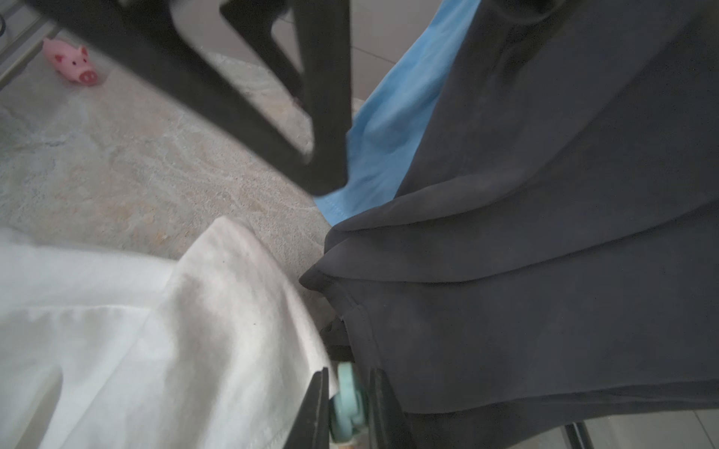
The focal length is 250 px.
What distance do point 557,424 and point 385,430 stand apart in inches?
8.82

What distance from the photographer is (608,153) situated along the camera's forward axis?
0.417ft

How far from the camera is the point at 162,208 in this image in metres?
0.265

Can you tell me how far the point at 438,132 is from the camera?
0.603 ft

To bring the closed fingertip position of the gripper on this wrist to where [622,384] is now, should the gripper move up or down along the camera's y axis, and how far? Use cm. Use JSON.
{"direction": "down", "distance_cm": 2.8}

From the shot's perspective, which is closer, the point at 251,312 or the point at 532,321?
the point at 251,312

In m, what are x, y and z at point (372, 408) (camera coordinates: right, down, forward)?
(0.007, 0.044, 0.069)

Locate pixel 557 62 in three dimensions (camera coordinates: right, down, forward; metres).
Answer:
(0.095, -0.074, 0.114)

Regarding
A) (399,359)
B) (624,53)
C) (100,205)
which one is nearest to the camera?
(624,53)

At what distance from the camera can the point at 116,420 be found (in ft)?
0.299

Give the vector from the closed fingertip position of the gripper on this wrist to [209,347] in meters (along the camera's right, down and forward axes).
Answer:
(-0.065, -0.004, 0.021)

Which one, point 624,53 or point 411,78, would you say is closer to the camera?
point 624,53

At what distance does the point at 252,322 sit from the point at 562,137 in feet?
0.573

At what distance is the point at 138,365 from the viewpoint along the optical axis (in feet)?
0.332

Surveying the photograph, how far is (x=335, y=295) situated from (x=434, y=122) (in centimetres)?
15.8

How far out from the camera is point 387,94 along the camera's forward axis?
246 mm

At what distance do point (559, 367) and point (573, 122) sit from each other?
0.451 ft

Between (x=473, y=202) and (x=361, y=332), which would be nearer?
(x=473, y=202)

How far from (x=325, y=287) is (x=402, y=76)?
196 mm

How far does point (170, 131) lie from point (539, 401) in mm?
455

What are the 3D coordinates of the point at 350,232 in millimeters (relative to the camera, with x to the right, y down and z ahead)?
(2, -4, 235)

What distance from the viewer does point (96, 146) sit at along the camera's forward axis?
0.896 ft

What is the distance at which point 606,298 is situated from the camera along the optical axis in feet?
0.484

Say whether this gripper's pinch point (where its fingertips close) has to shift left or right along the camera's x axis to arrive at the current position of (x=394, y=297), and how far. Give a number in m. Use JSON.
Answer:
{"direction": "right", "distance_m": 0.039}

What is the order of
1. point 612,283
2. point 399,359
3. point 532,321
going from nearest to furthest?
point 612,283 → point 532,321 → point 399,359

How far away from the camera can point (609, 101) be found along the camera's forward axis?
11.0 centimetres

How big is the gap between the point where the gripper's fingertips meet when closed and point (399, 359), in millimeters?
129
